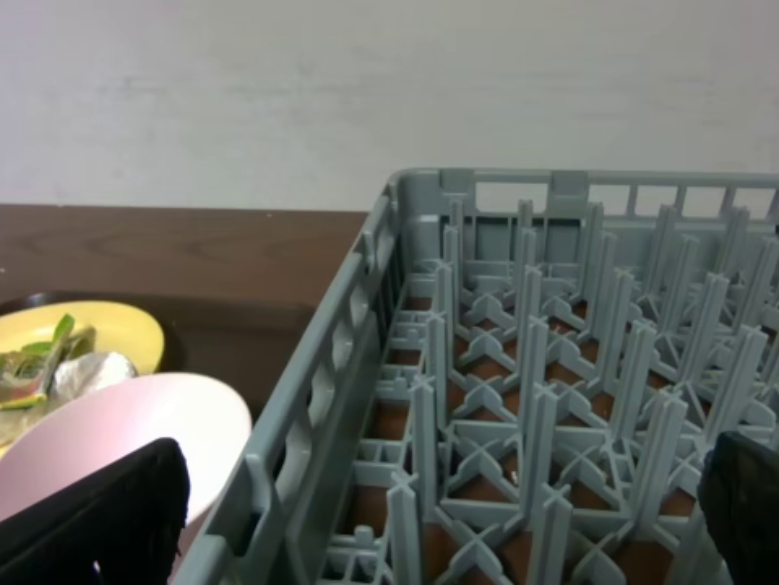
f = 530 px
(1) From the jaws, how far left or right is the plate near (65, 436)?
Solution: left 19 cm
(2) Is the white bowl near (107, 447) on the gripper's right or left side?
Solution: left
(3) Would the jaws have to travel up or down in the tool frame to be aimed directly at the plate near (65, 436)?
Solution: down
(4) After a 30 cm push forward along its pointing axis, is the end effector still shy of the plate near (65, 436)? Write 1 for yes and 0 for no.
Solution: 0
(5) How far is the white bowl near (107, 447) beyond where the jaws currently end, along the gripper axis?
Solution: about 15 cm
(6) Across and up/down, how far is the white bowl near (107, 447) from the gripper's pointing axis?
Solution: left 18 cm / down 12 cm
